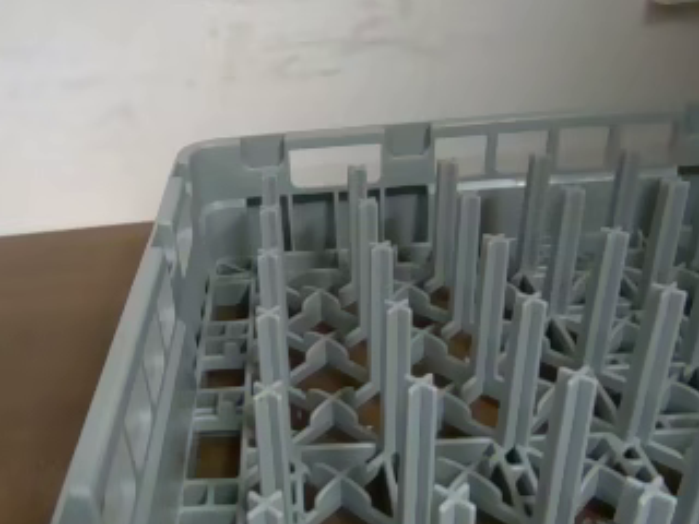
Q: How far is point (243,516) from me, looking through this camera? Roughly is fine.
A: 29 centimetres
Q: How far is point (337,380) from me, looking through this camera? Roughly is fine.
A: 39 centimetres
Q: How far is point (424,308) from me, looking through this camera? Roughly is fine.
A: 45 centimetres
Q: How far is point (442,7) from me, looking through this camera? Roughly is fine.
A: 57 centimetres
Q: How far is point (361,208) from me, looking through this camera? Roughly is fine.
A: 46 centimetres
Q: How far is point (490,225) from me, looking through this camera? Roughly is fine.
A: 50 centimetres
